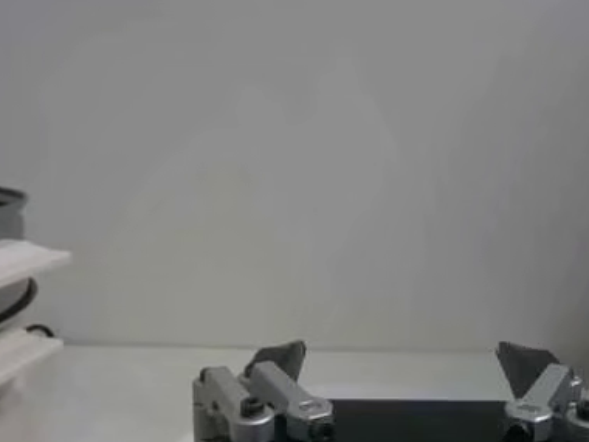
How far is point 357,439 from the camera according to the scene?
0.464 ft

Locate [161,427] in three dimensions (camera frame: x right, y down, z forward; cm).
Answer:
(-12.2, 19.4, 49.8)

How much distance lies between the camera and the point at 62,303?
2.257 ft

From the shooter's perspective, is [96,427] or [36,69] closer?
[96,427]

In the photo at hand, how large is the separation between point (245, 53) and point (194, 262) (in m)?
0.26

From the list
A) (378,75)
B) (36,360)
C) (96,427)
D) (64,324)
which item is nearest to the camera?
(36,360)

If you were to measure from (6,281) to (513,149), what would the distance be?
0.53 m

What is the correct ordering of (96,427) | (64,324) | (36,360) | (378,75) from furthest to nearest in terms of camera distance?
(64,324), (378,75), (96,427), (36,360)

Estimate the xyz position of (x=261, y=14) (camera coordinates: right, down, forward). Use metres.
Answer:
(-0.036, -0.239, 0.608)

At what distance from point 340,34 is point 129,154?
0.29m

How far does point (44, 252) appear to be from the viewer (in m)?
0.35

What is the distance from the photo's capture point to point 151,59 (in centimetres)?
63.2

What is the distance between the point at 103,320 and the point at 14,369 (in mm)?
367

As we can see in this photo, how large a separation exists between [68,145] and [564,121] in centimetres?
60.4

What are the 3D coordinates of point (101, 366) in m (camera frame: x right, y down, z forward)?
(-0.219, 0.169, 0.627)

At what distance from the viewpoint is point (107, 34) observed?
634 millimetres

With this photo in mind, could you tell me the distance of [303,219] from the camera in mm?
639

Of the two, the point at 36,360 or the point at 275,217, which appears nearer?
the point at 36,360

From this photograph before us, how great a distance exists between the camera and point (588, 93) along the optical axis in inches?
22.71

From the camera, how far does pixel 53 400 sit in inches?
21.88

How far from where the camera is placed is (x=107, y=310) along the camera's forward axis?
684mm

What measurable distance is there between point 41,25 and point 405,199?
1.541 ft
